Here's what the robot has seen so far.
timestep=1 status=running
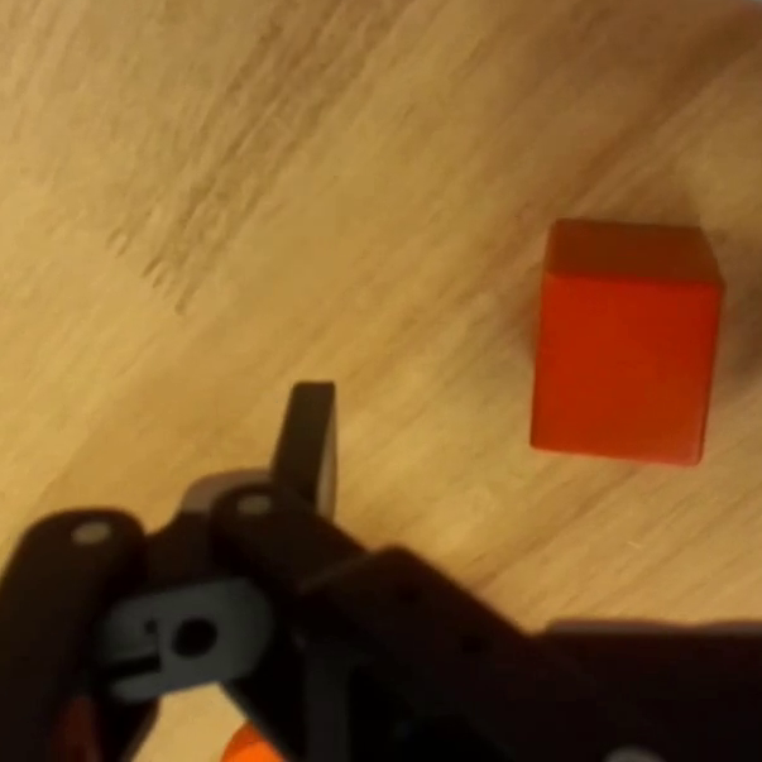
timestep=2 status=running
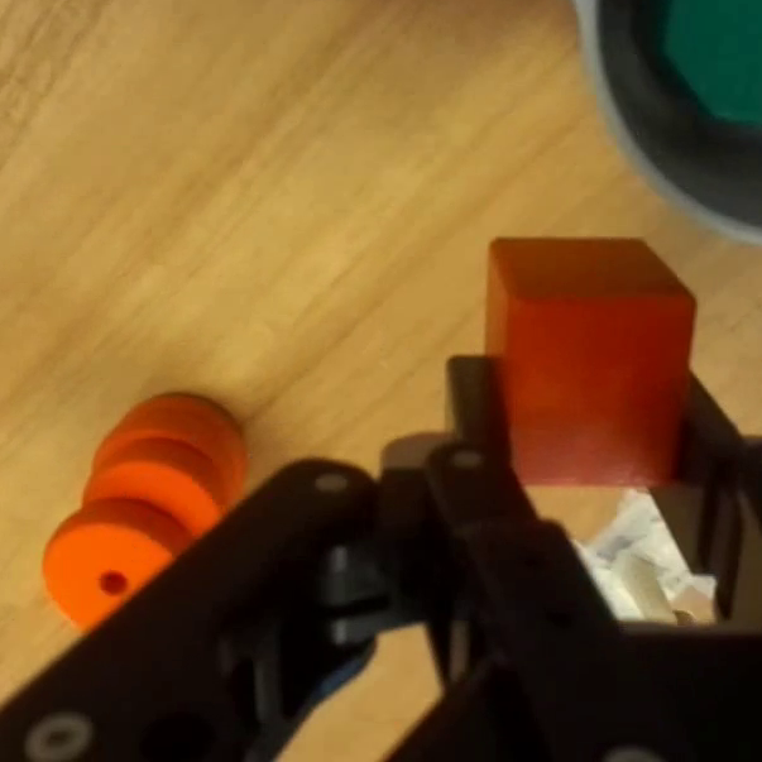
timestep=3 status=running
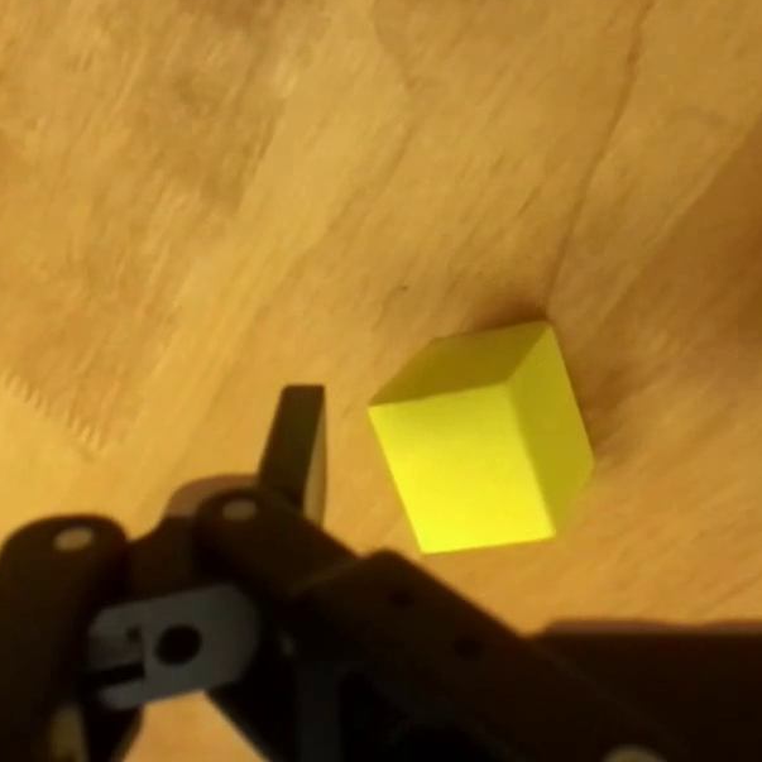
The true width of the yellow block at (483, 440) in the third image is 4 centimeters.
